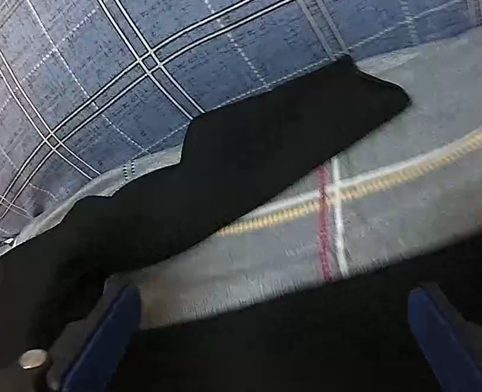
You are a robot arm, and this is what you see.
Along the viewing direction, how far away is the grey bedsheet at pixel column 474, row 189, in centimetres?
18.6 cm.

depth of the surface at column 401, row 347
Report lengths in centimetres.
15.5 cm.

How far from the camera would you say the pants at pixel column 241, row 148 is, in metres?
0.299 m.

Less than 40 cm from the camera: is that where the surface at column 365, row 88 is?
Yes.

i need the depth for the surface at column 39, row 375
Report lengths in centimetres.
7.5 cm.

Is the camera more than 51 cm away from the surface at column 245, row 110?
No.

